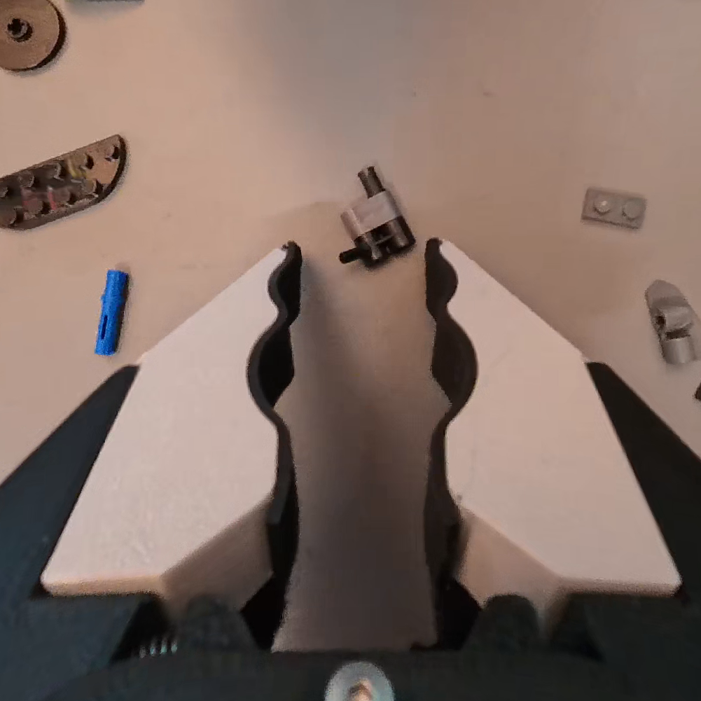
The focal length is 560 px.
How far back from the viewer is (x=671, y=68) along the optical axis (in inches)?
5.92

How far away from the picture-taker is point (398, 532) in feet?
0.524

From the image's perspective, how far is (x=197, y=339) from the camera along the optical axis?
0.328ft

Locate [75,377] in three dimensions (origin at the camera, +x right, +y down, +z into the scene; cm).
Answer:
(-7.8, 0.7, 16.4)

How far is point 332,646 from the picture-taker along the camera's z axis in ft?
0.532

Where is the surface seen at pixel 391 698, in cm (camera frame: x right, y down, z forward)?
(0.4, 3.0, 5.2)

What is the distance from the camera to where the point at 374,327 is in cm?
15.8

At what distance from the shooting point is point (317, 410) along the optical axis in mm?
160

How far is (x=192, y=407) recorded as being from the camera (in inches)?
3.41

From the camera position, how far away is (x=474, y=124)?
0.154m

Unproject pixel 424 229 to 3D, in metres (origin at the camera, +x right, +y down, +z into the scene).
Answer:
(0.021, -0.035, 0.156)

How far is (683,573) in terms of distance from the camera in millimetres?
64
